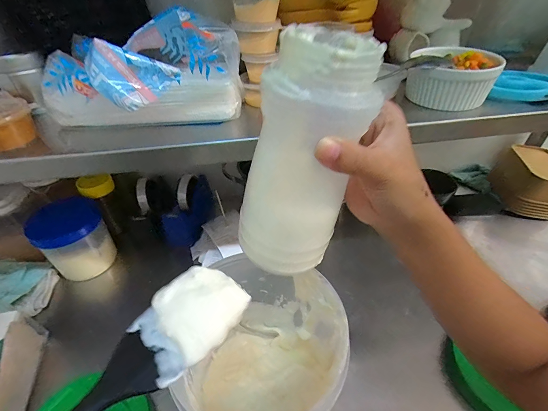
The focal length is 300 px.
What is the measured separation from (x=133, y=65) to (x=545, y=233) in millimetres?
845

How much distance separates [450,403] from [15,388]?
602mm

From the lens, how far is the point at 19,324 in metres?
0.44

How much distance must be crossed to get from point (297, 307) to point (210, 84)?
27.4cm

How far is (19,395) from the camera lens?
0.41 meters

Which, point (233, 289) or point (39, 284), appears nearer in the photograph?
point (233, 289)

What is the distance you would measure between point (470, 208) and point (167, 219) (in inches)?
27.13

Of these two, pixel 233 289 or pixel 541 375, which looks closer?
pixel 233 289

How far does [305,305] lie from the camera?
34.7 centimetres

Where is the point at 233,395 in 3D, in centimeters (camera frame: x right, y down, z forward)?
(-4.8, 22.0, 34.3)

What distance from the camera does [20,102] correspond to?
31.3 cm

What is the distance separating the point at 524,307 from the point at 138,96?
15.15 inches

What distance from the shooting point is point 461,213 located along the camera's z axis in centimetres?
69.2

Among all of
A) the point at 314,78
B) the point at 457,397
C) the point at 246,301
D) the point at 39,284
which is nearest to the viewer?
the point at 314,78

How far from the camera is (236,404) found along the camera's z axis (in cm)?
33.3

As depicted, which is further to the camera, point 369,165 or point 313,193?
point 313,193

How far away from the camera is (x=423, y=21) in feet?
1.50

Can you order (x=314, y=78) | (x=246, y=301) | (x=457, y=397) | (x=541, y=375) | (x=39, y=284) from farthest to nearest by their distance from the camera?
(x=39, y=284), (x=457, y=397), (x=541, y=375), (x=246, y=301), (x=314, y=78)

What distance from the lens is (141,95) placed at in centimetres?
27.4

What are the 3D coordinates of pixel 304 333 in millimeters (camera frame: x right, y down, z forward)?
(38, 158, 366)

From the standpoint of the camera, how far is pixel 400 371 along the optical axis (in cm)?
45.0

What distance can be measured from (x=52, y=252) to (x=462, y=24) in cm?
76.8

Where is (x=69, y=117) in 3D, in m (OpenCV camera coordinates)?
(-0.216, -0.093, 0.315)
